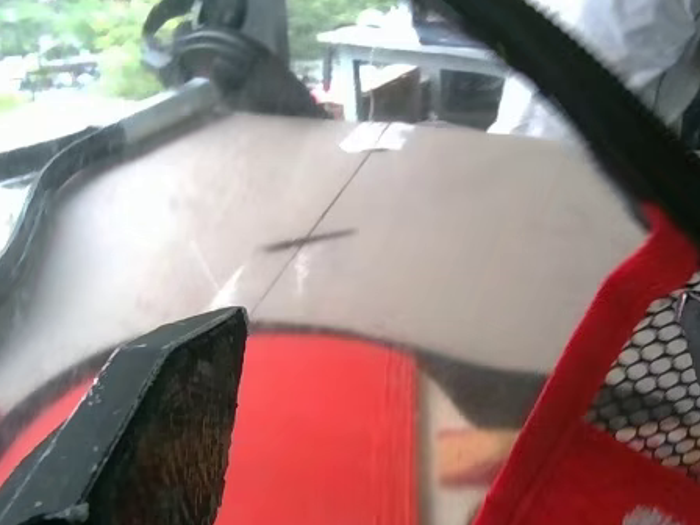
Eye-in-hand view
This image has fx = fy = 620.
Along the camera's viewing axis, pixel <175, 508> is 7.2 centimetres out.
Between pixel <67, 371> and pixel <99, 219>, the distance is 16.8 centimetres.
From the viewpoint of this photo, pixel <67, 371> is 27.0 centimetres away.
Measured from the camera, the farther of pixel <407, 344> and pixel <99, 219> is pixel <99, 219>.
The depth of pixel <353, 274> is 34.2 centimetres.
